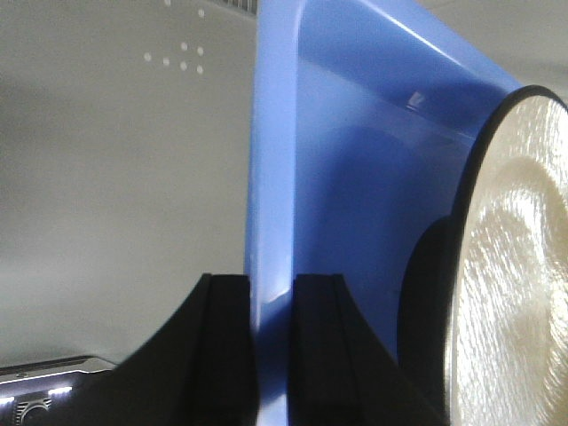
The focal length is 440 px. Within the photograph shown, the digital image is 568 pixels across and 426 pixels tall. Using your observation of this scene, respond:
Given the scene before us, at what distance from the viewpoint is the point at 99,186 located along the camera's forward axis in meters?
1.100

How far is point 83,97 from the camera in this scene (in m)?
1.075

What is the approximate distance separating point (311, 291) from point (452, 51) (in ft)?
0.456

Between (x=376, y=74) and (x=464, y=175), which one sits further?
(x=376, y=74)

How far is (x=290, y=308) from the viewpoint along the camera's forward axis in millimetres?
99

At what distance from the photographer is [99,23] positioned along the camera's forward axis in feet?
3.607

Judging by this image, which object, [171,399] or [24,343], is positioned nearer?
[171,399]

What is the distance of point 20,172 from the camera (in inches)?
39.00

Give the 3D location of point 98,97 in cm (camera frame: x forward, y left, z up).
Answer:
(109.8, 43.5, 24.2)

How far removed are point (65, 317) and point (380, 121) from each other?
3.394 feet

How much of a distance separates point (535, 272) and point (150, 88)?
110.2cm

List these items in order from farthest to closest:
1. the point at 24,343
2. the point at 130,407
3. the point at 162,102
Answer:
the point at 162,102 → the point at 24,343 → the point at 130,407

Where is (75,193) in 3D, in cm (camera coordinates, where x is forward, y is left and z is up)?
(106.4, 47.7, 0.1)

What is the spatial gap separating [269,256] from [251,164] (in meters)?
0.028

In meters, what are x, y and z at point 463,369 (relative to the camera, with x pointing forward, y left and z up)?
(0.183, -0.079, -0.073)

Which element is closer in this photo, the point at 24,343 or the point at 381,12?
the point at 381,12

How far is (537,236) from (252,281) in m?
0.209

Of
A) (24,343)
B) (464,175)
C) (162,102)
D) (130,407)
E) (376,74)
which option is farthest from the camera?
(162,102)

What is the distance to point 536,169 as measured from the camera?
21.7 cm

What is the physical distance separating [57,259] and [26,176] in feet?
0.671

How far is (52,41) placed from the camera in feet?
3.382

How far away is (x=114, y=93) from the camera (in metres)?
1.121

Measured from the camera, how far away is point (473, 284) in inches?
7.60
